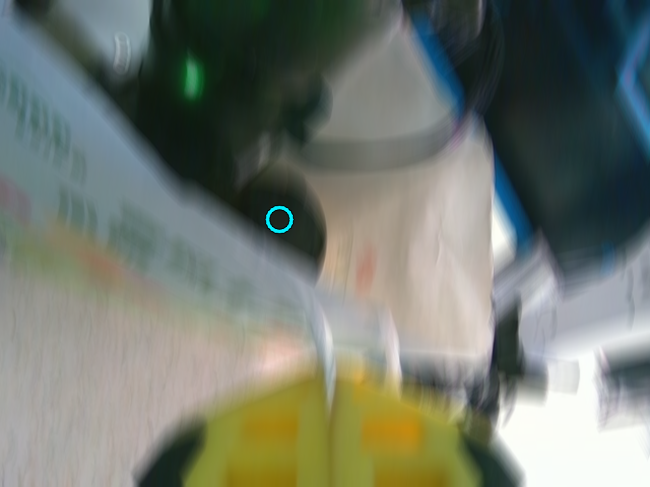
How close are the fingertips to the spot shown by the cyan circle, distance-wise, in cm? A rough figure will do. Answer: 17 centimeters
